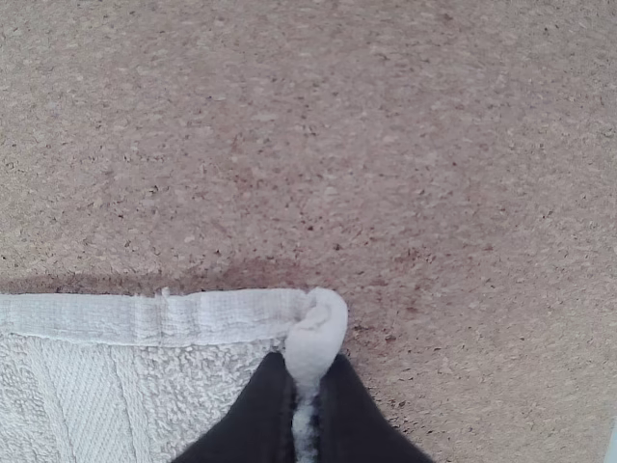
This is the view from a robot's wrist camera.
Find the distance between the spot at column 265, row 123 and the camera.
about 0.096 meters
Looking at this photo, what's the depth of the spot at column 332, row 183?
about 0.098 meters
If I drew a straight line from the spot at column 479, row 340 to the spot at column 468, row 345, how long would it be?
about 0.003 meters
